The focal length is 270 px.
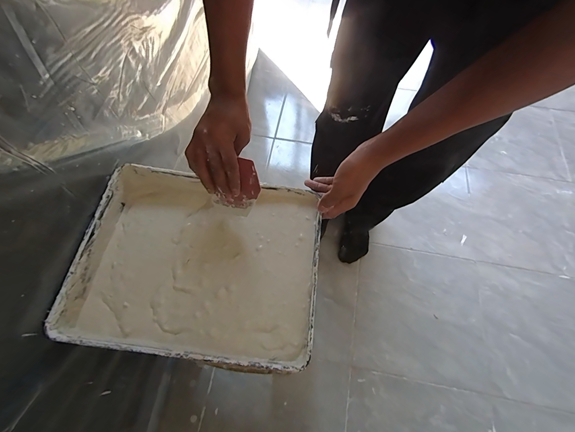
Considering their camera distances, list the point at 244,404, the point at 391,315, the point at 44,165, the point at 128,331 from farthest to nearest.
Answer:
the point at 391,315 > the point at 244,404 > the point at 128,331 > the point at 44,165

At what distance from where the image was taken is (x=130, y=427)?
1.892 ft

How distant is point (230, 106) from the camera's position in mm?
375

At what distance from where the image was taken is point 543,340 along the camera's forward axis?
82.5cm

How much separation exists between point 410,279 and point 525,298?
0.362 m

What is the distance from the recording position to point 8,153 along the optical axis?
279 millimetres

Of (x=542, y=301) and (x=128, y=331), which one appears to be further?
(x=542, y=301)

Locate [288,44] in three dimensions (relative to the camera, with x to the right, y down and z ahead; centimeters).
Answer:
(0.7, -107.1, 167.2)

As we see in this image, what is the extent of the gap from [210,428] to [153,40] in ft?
3.073

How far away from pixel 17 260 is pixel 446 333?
1.004m

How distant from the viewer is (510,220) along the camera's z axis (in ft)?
3.236

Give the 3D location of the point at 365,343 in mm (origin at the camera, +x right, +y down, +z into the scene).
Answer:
(237, 388, 814)

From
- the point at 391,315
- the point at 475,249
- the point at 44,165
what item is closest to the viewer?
the point at 44,165

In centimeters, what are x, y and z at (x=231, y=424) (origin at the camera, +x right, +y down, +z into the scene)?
(-15.5, 57.4, 73.6)

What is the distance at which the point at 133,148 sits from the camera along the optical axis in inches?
18.81

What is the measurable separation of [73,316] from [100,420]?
233 mm

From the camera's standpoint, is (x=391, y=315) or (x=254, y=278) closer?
(x=254, y=278)

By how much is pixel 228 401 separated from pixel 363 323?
45.5cm

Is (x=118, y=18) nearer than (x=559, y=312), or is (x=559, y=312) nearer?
(x=118, y=18)

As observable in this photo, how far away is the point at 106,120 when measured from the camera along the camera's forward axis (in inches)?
16.15

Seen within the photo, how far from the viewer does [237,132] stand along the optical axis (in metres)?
0.388

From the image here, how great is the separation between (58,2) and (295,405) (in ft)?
3.085

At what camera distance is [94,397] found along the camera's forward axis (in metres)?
0.460
